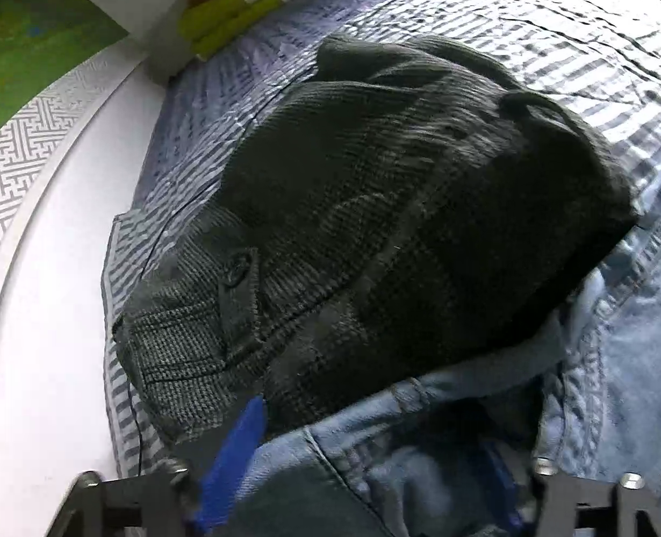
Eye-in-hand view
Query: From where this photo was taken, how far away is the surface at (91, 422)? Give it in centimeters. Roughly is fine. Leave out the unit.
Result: 32
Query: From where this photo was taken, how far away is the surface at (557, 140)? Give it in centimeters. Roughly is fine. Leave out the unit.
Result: 8
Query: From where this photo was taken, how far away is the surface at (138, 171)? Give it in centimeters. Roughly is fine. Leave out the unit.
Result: 70
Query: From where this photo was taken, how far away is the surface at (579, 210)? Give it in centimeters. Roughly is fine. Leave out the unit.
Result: 8
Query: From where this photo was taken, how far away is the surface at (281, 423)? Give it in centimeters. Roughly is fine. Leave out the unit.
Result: 11
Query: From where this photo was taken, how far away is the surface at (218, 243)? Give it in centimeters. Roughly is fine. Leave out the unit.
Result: 20
